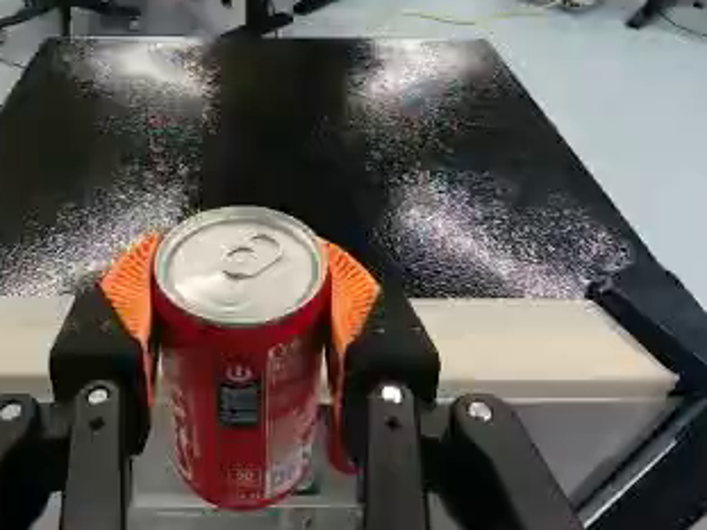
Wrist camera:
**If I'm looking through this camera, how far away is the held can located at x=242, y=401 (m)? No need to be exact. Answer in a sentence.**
From the lens, the held can located at x=242, y=401 is about 0.2 m away.

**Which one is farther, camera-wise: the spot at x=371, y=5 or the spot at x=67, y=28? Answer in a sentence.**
Seen from the camera, of the spot at x=371, y=5 and the spot at x=67, y=28 the further one is the spot at x=371, y=5.

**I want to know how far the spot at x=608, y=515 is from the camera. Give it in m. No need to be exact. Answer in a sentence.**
The camera sees the spot at x=608, y=515 at a depth of 0.4 m.

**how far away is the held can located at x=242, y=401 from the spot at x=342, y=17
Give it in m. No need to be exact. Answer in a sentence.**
The direct distance between the spot at x=342, y=17 and the held can located at x=242, y=401 works out to 2.6 m.

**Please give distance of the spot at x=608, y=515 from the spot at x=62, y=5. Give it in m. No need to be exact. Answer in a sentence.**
Between the spot at x=608, y=515 and the spot at x=62, y=5, the distance is 2.5 m.

